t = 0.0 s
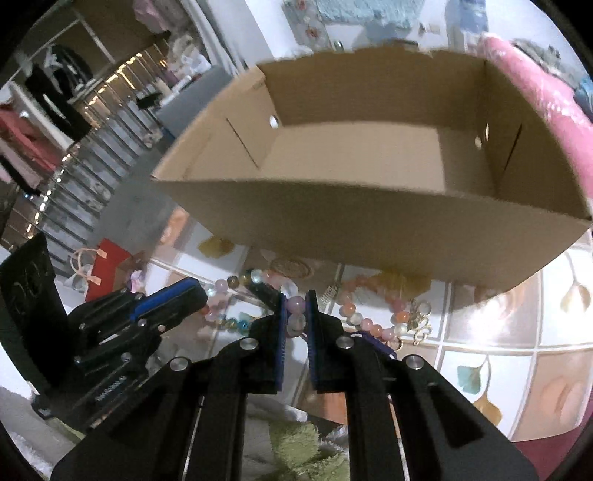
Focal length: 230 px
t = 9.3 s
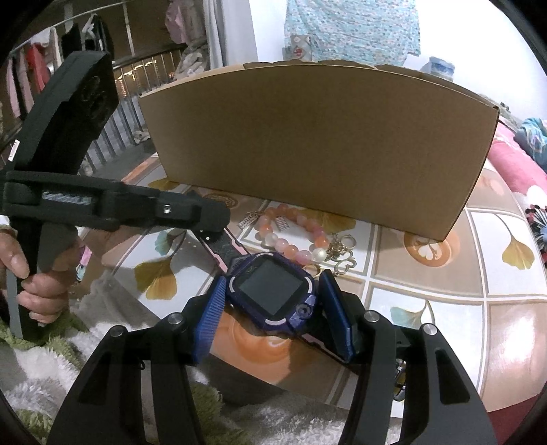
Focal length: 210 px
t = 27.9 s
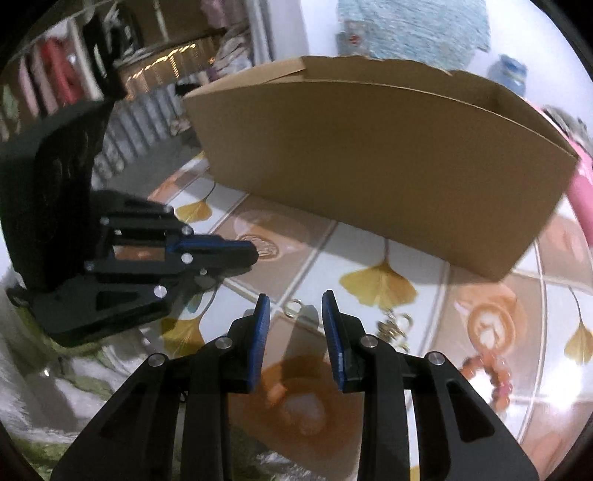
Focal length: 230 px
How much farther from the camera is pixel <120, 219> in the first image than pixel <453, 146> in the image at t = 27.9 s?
132.6 cm
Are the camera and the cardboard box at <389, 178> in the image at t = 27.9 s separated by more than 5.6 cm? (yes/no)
yes
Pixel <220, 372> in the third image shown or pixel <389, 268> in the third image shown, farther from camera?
pixel <389, 268> in the third image shown
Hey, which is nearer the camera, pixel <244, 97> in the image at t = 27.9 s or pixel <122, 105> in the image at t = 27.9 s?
pixel <244, 97> in the image at t = 27.9 s
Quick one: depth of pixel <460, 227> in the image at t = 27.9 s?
approx. 11.3 cm
